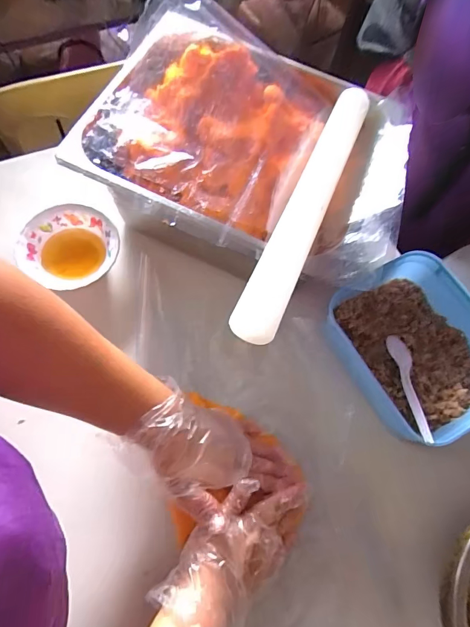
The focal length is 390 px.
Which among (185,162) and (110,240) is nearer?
(185,162)

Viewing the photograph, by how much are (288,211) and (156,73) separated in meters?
0.221

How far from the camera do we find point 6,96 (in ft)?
2.056

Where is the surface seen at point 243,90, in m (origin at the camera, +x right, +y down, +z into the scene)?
(0.009, -0.239, 0.422)

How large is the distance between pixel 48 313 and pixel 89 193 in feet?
1.103

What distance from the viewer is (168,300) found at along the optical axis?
493mm

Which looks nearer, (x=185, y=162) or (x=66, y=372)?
(x=66, y=372)

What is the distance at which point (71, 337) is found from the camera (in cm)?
30.9

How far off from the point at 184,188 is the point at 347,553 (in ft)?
1.362

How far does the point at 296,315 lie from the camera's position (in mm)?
485

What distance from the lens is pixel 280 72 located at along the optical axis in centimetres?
44.7

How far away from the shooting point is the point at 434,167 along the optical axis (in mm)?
533

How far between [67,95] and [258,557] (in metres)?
0.687

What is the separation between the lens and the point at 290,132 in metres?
0.456

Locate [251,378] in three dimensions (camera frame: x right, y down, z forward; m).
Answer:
(0.020, 0.079, 0.477)

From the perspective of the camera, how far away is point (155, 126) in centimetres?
43.4

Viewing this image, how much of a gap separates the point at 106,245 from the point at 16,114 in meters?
0.355

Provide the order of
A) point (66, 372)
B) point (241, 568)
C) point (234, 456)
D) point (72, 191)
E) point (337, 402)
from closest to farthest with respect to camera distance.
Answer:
point (66, 372) < point (241, 568) < point (234, 456) < point (337, 402) < point (72, 191)

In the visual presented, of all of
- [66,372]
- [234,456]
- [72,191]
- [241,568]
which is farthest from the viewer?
[72,191]

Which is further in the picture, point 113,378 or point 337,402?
point 337,402

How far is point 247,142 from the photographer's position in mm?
409

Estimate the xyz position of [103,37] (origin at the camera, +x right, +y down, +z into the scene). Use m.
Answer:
(-0.395, -0.831, 1.180)

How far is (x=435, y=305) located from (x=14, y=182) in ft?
1.997
